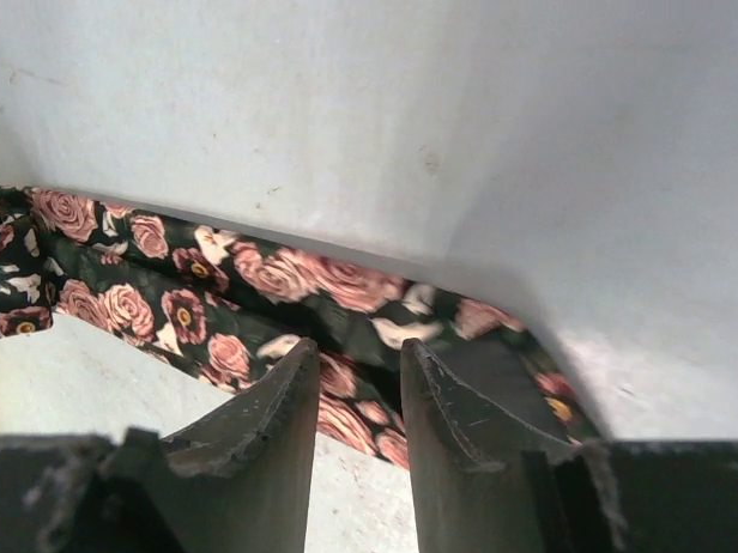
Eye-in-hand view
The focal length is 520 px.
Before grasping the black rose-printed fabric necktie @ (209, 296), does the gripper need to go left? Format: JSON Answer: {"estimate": true}
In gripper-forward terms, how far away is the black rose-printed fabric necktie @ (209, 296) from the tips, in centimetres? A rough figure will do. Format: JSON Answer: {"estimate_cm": 4}
